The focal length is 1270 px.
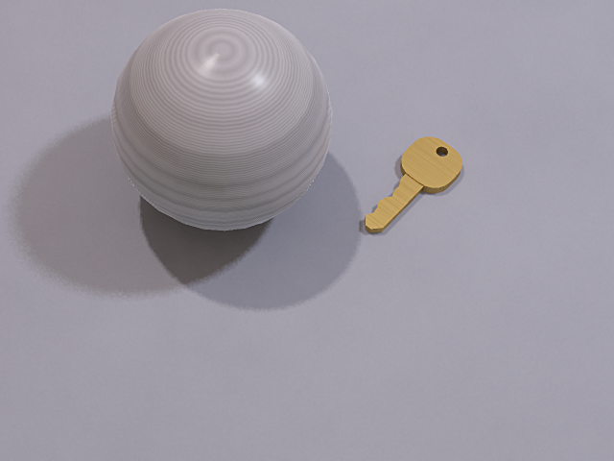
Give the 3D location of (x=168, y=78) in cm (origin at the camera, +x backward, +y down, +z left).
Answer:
(-35.4, -4.3, 3.9)

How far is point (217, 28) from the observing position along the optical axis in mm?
360

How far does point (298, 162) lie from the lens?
0.364 metres

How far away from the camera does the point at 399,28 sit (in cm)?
44.9

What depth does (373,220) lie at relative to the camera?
0.404m

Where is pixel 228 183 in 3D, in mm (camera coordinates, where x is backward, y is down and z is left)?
(-357, -13, 22)

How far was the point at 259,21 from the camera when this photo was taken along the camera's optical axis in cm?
36.9

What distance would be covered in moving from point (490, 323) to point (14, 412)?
0.477 feet

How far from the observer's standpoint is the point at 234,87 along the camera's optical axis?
35.1 cm

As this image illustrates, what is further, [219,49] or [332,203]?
[332,203]

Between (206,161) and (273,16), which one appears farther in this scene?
(273,16)

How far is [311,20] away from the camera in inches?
17.68

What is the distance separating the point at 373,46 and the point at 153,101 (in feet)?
0.376

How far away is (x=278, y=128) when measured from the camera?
0.356m

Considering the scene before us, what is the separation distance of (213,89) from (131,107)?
2.6 cm

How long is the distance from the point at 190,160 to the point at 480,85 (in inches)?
5.06

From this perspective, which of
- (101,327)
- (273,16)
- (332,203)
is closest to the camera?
(101,327)

